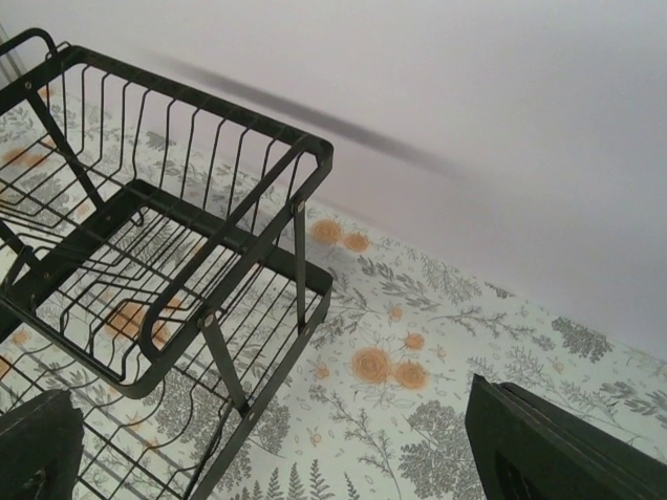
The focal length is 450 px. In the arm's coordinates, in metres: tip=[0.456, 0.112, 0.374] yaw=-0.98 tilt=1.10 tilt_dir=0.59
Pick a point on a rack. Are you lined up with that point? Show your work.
Rack: at (193, 221)
Going straight down, the gripper lands: below the image
Error right in the image ≈ -0.110 m
Error up in the image ≈ 0.311 m
Image right, in the arm's axes = (cos(yaw), sin(yaw)) = (cos(-0.98), sin(-0.98)) = (0.557, -0.830)
Image up, in the arm's axes = (-sin(yaw), cos(yaw)) = (0.830, 0.557)
Move = error right · image right + error up · image up = -0.110 · (0.557, -0.830) + 0.311 · (0.830, 0.557) = (0.197, 0.265) m
Target = tip + move = (0.456, 0.112) + (0.197, 0.265) = (0.653, 0.377) m
Distance to move = √(0.197² + 0.265²) = 0.330 m
Lined up (within 0.02 m)? 0.330 ≥ 0.02, so no
